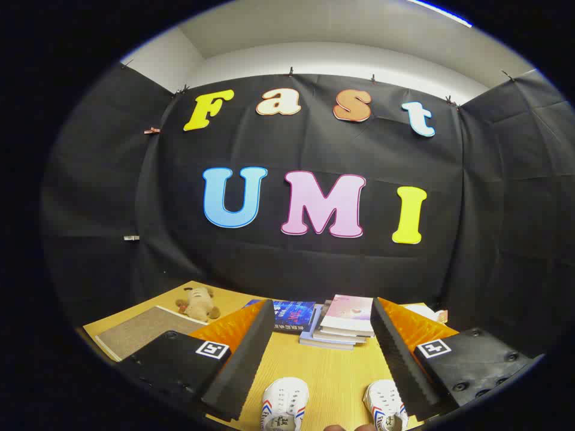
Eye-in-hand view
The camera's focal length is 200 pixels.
- In this photo, does the dark blue book at (293, 314) lie less than 0.89 m from the point the shot was taken from? Write 1 for yes and 0 for no.
= 1
- Of the two, the point at (198, 279) and the small plush toy at (197, 303), which one is farther back?
= point at (198, 279)
- Check whether the distance from the camera to the point at (248, 175) is below 0.5 m. Write 1 for yes and 0 for no.
= 0
- is the camera less than 0.4 m away from the point at (469, 136)
Write 1 for yes and 0 for no.
= 0
- Measure the straight-line distance from the small plush toy at (197, 303) to the dark blue book at (293, 314). Use meters.
= 0.35
